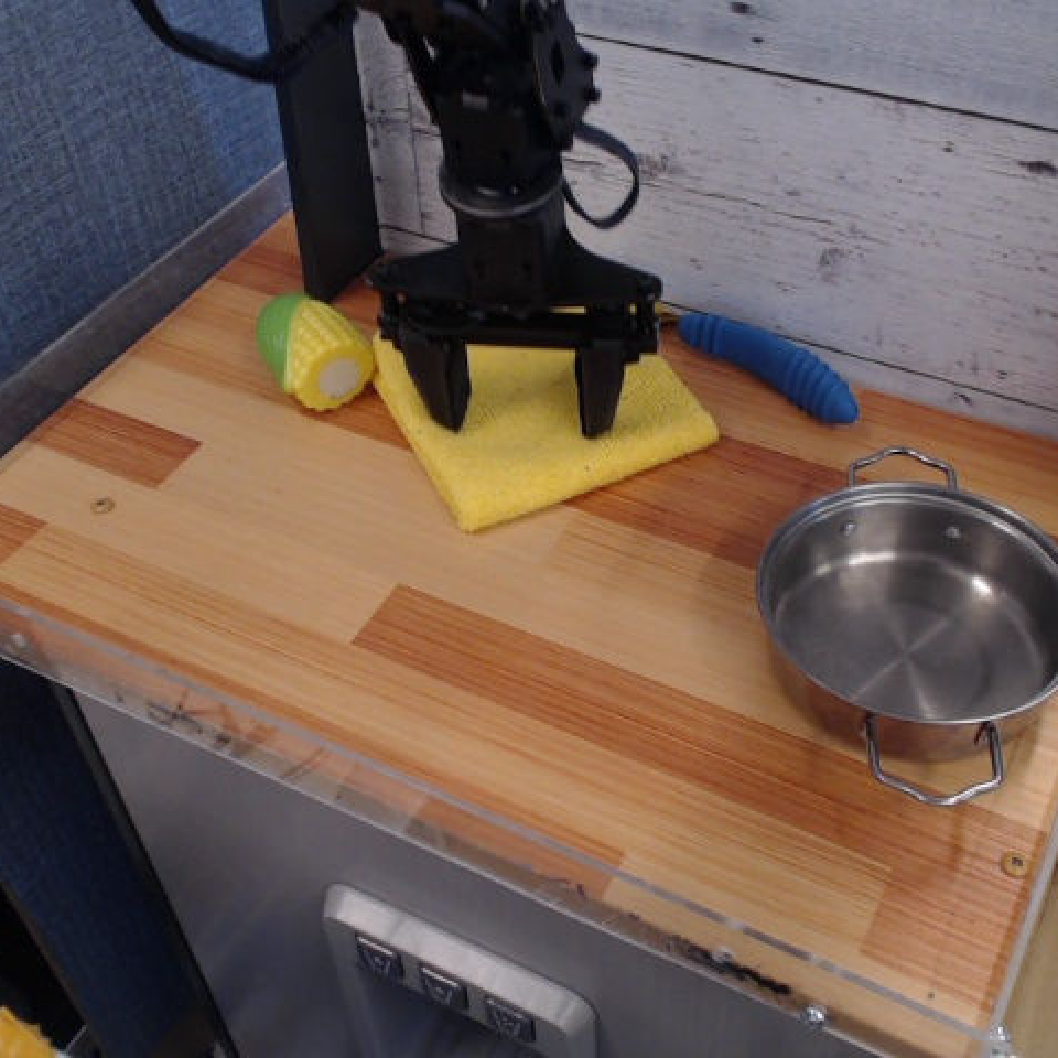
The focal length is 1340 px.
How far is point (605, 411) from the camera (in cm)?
49.2
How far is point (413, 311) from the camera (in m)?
0.47
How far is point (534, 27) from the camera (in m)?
0.37
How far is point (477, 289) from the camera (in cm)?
45.4
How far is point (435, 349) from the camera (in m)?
0.48
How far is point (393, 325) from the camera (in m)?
0.48
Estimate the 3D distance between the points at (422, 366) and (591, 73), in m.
0.12
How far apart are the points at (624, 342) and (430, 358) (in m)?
0.07
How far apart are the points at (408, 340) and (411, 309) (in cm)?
1.1
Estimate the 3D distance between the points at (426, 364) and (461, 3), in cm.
16.4
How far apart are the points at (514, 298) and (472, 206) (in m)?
0.04
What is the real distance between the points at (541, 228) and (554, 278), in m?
0.03
